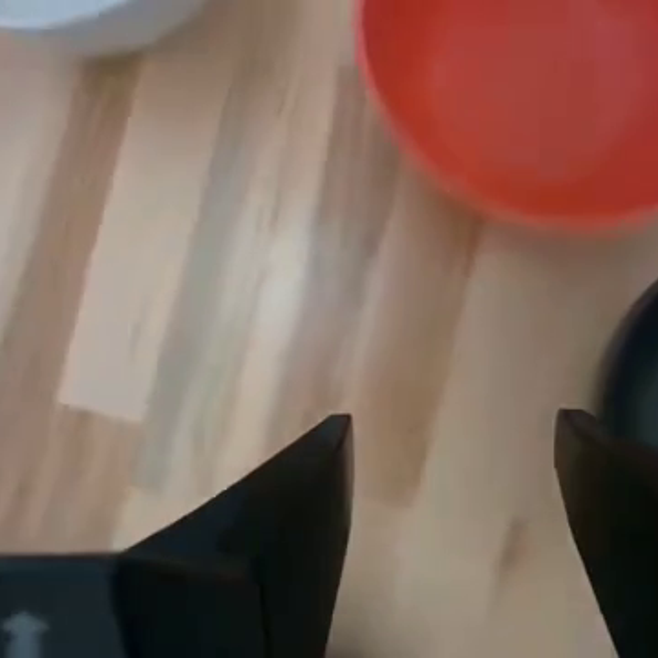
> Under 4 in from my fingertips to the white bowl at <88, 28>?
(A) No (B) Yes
(A)
